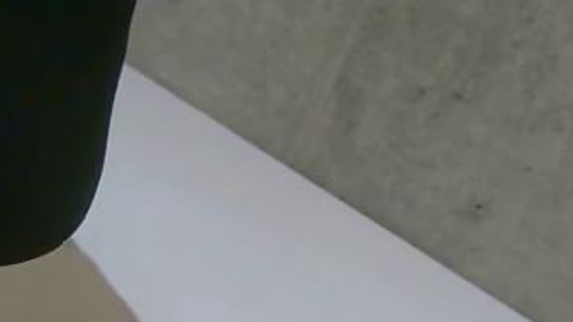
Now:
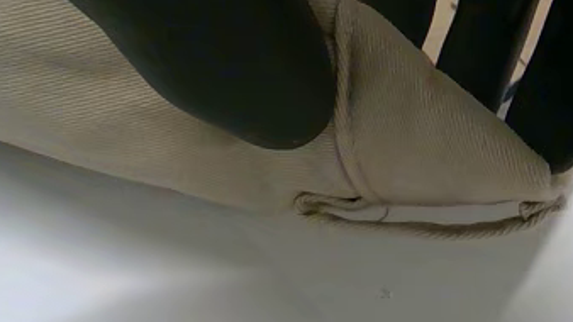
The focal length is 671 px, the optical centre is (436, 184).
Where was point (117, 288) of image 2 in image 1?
out of view
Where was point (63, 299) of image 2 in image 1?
out of view
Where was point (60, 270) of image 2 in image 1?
out of view
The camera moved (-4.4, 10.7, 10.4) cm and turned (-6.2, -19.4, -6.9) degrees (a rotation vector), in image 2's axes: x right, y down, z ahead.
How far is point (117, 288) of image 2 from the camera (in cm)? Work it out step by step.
Same point in image 1: out of view, so can't triangulate
Estimated depth ≈ 21.5 cm
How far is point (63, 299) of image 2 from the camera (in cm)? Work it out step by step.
Same point in image 1: out of view, so can't triangulate
Estimated depth ≈ 20.6 cm
